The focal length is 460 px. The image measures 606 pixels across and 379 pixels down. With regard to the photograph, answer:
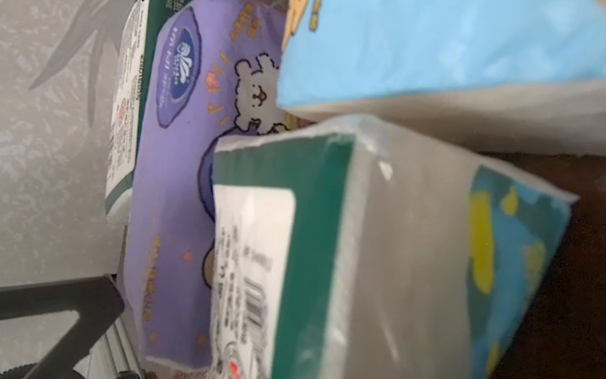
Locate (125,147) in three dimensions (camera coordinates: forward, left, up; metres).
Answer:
(0.288, 0.103, 0.023)

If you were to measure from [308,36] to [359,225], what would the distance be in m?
0.050

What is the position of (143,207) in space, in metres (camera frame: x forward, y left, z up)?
(0.205, 0.066, -0.007)

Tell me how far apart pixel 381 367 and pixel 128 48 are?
0.990ft

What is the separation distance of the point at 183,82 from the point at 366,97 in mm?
111

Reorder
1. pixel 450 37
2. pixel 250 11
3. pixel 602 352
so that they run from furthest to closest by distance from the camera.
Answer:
pixel 250 11
pixel 602 352
pixel 450 37

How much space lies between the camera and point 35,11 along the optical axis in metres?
0.575

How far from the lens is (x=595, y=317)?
0.315ft

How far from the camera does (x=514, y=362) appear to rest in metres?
0.112

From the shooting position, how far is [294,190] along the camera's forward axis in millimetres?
80

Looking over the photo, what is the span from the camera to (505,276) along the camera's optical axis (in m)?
0.071

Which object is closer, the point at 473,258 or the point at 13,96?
the point at 473,258

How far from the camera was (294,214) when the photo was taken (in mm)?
78

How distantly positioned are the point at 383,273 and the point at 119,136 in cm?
27.4

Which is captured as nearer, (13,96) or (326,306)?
(326,306)

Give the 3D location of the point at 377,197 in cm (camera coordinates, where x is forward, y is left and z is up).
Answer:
(6.6, -1.1, -0.1)

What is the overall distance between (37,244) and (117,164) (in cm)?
39.2

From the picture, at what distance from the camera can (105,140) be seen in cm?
63.3

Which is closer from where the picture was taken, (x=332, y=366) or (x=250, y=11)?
(x=332, y=366)

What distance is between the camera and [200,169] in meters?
0.172

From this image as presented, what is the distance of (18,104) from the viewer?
58.6cm

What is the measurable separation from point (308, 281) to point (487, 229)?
29 millimetres

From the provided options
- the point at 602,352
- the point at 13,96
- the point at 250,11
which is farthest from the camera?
the point at 13,96
